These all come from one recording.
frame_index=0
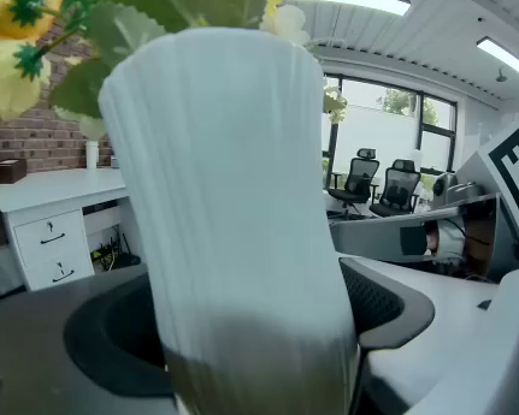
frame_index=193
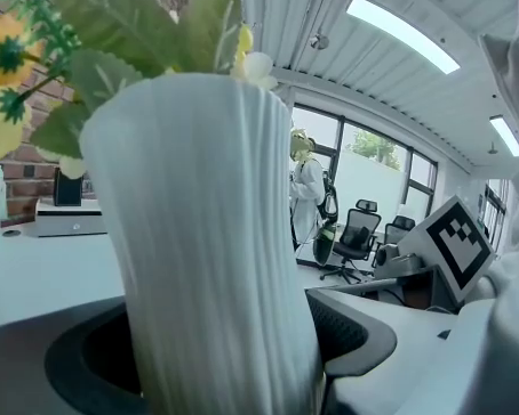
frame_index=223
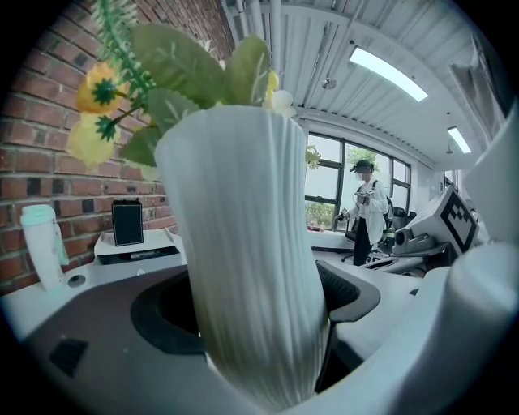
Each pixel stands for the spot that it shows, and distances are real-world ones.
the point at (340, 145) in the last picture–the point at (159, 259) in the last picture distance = 3.46 m
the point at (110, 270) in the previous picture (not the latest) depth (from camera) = 0.28 m
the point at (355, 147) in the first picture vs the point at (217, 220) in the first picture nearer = the point at (217, 220) in the first picture
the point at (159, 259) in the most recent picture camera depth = 0.26 m
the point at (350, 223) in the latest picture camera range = 2.23 m
